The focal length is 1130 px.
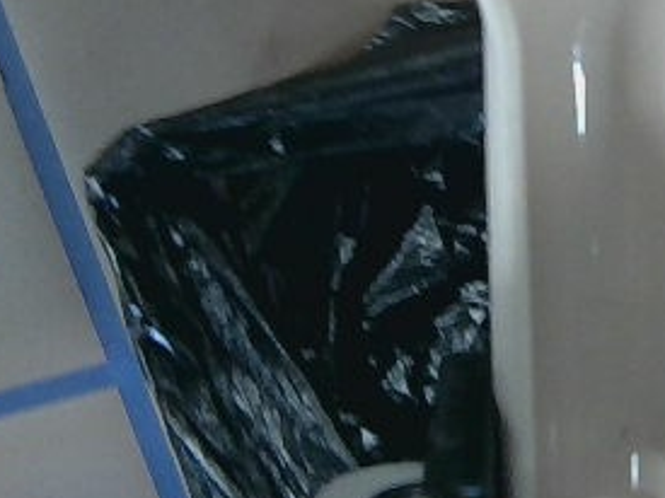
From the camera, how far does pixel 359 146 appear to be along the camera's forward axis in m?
0.319

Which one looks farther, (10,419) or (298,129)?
(10,419)

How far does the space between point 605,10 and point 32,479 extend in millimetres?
344

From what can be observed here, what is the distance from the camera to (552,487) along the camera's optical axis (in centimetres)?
14.6

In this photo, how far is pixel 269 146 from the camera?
31.7 cm

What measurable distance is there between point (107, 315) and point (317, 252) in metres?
0.116

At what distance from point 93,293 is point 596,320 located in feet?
0.954

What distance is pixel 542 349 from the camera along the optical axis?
144 millimetres

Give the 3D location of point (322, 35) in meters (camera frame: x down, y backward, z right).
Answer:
(-0.070, -0.373, -0.003)

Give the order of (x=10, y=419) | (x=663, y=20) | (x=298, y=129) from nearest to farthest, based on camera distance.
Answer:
(x=663, y=20)
(x=298, y=129)
(x=10, y=419)

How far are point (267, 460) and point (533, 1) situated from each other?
20.8cm

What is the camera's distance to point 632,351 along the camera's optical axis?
144 millimetres

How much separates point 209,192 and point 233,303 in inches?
1.22

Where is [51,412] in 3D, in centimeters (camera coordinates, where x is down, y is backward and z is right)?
(5.6, -42.7, -9.6)

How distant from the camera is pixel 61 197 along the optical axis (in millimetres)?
403

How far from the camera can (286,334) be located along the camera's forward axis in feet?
1.067

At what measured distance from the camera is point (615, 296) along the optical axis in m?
0.144

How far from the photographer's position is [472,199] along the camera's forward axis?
325 mm

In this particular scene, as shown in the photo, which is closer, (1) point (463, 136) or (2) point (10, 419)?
(1) point (463, 136)

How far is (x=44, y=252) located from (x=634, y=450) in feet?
0.978

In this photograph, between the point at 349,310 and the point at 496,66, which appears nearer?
the point at 496,66

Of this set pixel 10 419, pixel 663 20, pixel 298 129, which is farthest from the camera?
pixel 10 419

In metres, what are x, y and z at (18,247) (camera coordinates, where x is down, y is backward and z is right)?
(-0.001, -0.411, -0.105)
